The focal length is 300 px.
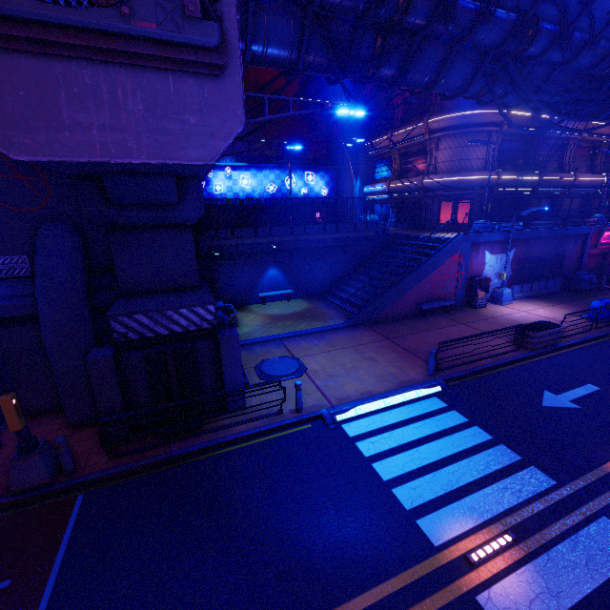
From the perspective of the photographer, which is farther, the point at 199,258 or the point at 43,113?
the point at 199,258

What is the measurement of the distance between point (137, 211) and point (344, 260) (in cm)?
1681

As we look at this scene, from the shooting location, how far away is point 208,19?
507 centimetres

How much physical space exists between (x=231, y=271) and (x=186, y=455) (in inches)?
529

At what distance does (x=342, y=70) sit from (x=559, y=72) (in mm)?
9329

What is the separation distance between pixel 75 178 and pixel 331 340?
37.9ft

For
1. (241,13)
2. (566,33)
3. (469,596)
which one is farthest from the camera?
(566,33)

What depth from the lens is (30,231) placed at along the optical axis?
30.1ft

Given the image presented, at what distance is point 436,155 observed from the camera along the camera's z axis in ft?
87.2

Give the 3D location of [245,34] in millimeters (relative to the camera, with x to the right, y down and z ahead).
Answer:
(-1550, -7029, 7934)

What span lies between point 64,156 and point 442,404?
38.8 ft

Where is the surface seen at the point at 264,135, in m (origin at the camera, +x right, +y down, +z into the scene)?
(-3.36, -14.04, 25.31)

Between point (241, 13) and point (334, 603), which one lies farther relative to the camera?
point (241, 13)

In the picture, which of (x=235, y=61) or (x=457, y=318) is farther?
(x=457, y=318)

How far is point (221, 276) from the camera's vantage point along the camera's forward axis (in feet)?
65.7

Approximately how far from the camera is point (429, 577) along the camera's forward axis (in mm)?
5562

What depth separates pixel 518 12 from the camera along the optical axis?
8875mm

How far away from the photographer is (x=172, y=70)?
518 centimetres

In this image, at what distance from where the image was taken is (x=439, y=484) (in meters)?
7.41

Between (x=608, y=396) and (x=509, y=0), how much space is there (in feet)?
43.4

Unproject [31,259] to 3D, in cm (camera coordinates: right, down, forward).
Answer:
(-837, -139, 935)

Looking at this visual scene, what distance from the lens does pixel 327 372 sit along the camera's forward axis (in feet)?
40.4

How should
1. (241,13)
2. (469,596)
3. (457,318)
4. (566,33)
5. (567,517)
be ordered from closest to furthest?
(469,596), (567,517), (241,13), (566,33), (457,318)
